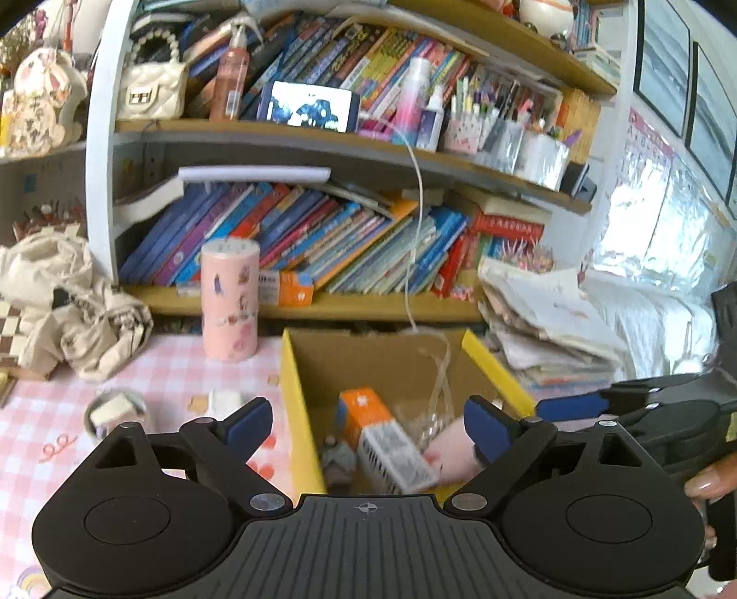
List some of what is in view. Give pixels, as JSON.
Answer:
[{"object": "small glass globe", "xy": [114, 411]}, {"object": "pink checked worktop", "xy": [55, 428]}]

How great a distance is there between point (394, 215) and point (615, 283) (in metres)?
1.114

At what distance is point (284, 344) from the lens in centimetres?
35.5

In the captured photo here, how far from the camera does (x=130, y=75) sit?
0.999 ft

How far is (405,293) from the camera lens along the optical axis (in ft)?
2.204

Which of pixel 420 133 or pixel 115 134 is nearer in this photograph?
pixel 115 134

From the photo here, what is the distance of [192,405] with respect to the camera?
0.388 meters

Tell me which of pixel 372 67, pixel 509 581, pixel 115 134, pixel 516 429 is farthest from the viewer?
pixel 372 67

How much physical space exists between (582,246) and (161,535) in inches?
33.75

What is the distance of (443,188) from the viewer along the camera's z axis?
0.734 meters

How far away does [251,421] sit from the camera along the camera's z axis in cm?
11.3

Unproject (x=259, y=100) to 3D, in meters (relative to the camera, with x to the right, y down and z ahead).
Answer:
(-0.175, -0.346, 0.447)

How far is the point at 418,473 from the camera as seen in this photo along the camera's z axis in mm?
307

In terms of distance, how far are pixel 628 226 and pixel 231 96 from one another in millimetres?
1506

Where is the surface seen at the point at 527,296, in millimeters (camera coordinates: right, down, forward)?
(293, -40, 594)

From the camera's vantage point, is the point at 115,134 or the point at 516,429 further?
the point at 115,134

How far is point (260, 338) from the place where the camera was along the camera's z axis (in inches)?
21.53

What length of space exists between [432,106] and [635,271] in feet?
4.731
